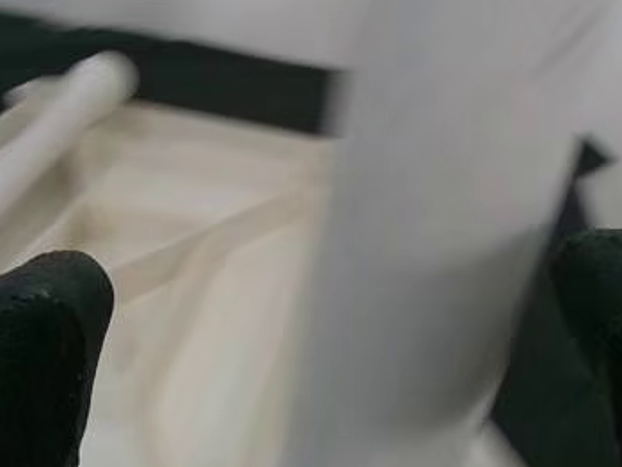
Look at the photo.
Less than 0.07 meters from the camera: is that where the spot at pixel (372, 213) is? no
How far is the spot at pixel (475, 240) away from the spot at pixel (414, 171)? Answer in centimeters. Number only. 1.3
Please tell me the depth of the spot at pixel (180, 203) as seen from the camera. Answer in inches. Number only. 19.2
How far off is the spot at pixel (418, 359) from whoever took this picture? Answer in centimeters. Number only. 10.1
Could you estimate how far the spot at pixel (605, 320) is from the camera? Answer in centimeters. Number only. 8.7
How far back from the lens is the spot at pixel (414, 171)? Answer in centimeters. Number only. 9.0
